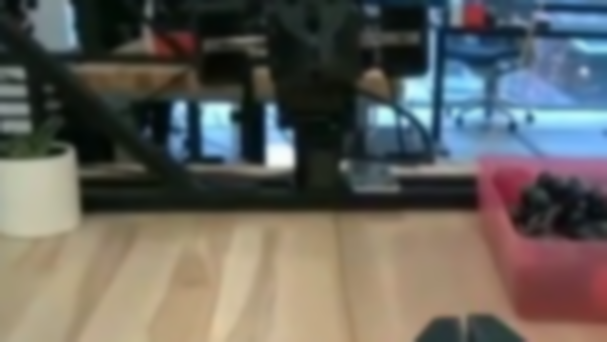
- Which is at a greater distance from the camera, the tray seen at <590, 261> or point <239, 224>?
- point <239, 224>
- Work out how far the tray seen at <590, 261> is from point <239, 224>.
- 36.4 centimetres
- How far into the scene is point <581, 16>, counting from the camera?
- 446.8 centimetres
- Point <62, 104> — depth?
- 77.0 centimetres
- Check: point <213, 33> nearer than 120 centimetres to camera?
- yes
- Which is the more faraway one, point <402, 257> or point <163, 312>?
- point <402, 257>
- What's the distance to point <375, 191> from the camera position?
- 76.3 centimetres
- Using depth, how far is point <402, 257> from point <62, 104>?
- 38.1 centimetres
